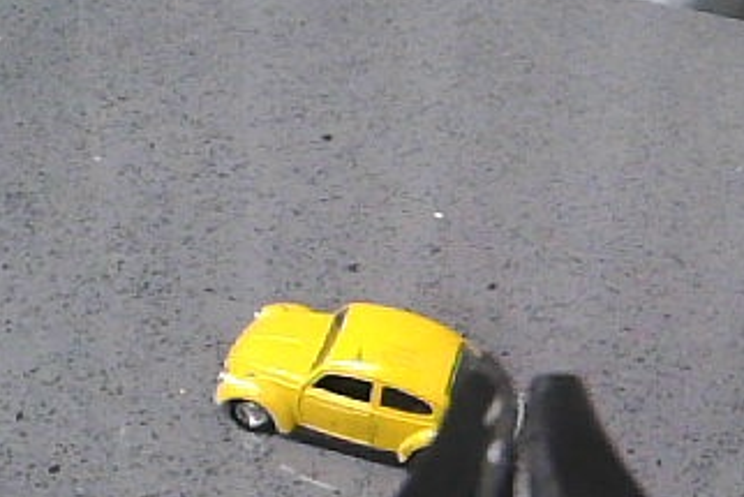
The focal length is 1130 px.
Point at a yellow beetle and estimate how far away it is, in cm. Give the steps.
Position in the image: (361, 373)
Edges: (332, 435), (359, 304)
Apparent size = sqrt((359 - 332)^2 + (435 - 304)^2) = 134 px
Actual size ≈ 4.7 cm
Distance = focal length * actual size / apparent size = 1130 * 4.7 / 134 = 39.6 cm
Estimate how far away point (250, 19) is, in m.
0.627
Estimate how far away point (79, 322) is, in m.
0.435
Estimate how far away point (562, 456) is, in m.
0.093
